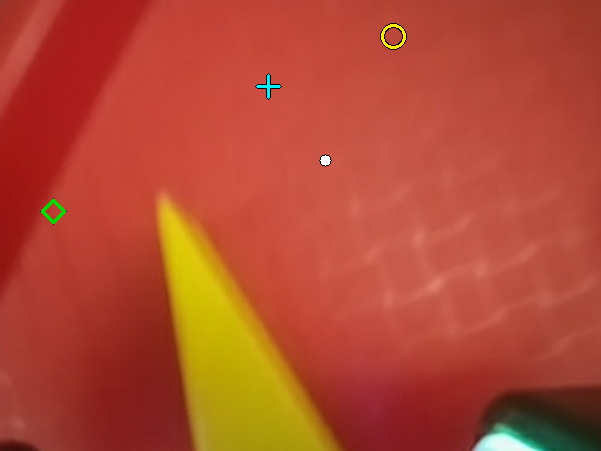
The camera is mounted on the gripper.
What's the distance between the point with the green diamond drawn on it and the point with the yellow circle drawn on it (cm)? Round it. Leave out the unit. 6
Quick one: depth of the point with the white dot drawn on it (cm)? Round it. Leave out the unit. 9
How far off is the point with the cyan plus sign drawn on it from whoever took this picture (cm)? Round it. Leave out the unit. 9
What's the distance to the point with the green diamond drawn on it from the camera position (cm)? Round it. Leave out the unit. 9
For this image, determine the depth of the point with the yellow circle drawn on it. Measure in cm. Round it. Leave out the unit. 9
